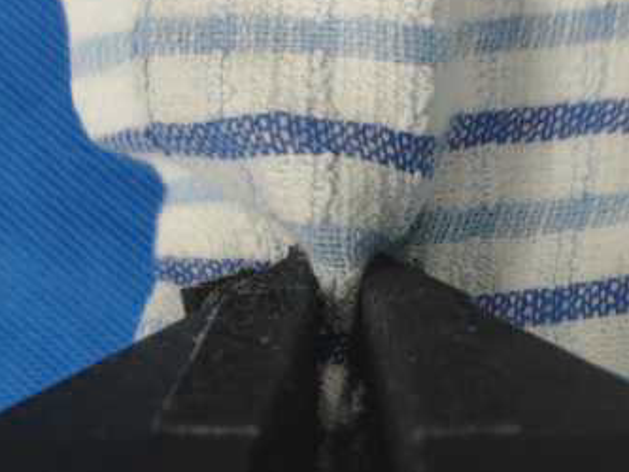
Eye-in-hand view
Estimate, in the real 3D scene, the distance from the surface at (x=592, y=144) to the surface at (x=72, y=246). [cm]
8.1cm
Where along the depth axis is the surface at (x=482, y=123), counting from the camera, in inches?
6.6in
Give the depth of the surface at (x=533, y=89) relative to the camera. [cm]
16.8cm
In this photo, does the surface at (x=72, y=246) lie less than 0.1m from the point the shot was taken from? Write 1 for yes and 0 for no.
0
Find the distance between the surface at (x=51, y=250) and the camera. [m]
0.193m
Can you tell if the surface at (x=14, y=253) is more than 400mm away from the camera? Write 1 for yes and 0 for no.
0
